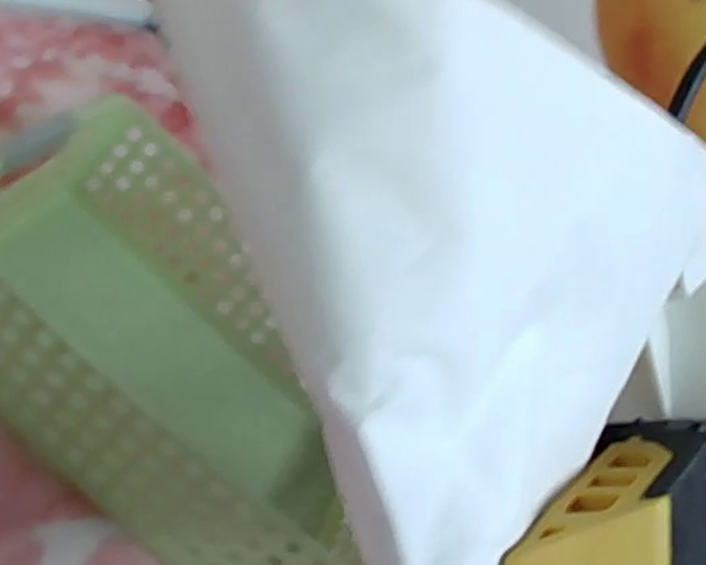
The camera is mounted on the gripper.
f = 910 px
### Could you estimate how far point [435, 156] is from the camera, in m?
About 0.139 m from the camera.

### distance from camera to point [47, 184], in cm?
53.7 cm from the camera.

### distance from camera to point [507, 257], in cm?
15.0 cm.

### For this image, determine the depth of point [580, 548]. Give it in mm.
It's roughly 167 mm from the lens.

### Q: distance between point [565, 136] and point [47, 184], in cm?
It's about 44.7 cm.

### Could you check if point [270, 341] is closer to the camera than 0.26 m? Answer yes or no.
No

